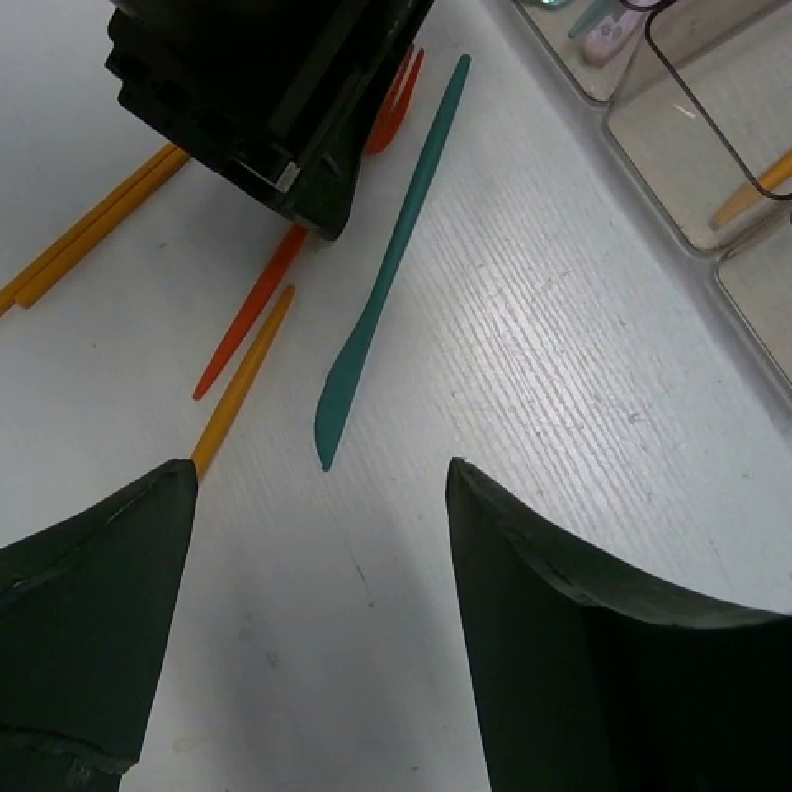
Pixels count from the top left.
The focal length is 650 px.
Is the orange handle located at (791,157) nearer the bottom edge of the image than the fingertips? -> no
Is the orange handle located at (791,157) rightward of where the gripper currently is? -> yes
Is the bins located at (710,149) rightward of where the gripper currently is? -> yes
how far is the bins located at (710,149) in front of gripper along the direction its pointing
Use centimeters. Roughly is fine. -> approx. 17 centimeters
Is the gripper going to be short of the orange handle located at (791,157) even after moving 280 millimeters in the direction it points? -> no
